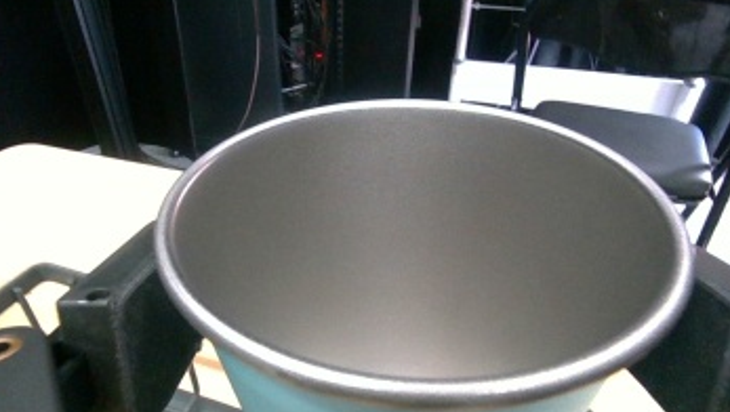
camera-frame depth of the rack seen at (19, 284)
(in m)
0.188
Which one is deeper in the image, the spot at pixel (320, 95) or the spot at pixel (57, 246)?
spot at pixel (320, 95)
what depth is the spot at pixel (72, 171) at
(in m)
0.477
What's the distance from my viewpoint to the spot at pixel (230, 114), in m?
1.451
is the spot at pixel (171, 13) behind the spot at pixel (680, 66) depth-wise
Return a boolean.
True
